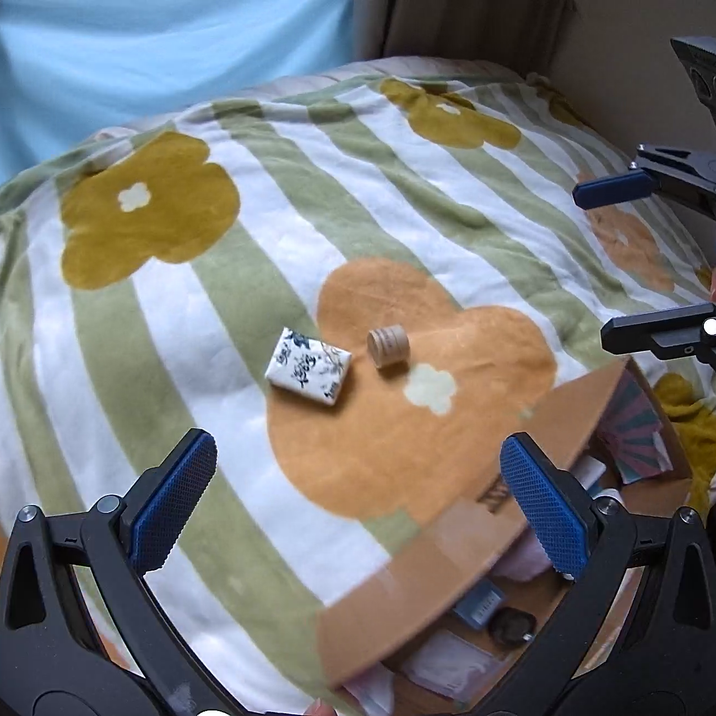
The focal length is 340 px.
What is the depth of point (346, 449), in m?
0.28
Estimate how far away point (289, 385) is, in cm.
28.7
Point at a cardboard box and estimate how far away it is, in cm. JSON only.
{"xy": [413, 557], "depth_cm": 21.5}
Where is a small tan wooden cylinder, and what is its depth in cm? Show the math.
Position in the image: (386, 345)
Edges: (368, 352), (409, 343)
Span in pixels = √((409 - 368)² + (352 - 343)²) = 42 px
Real span ≈ 3.7 cm
Depth = focal length × real span / span in pixels = 340 × 3.7 / 42 = 30.0 cm
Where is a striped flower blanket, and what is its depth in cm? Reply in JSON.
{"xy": [151, 307], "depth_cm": 28.3}
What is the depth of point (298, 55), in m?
0.66
